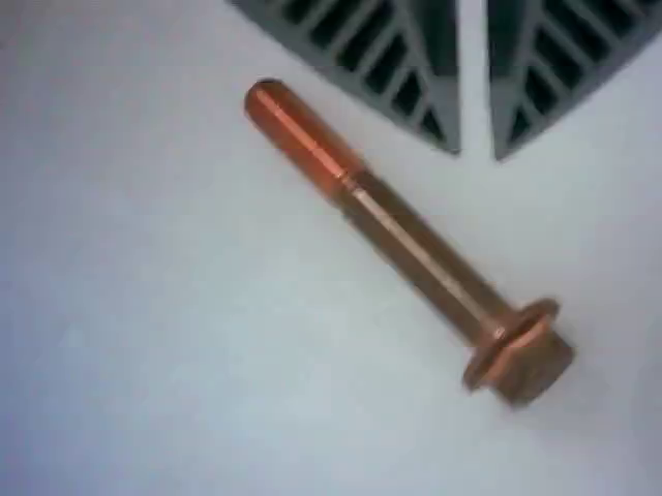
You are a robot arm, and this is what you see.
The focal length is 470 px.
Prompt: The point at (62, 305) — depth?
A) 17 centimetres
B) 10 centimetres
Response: A

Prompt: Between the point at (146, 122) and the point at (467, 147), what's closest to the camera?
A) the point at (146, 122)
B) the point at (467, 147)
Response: A

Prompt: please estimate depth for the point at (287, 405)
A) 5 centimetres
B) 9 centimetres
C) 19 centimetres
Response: C

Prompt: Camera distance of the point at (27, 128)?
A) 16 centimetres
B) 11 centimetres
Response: A

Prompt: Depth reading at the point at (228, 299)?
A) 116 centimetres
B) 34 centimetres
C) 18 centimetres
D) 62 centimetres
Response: C

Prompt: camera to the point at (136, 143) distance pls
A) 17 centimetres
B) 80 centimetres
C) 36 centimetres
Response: A

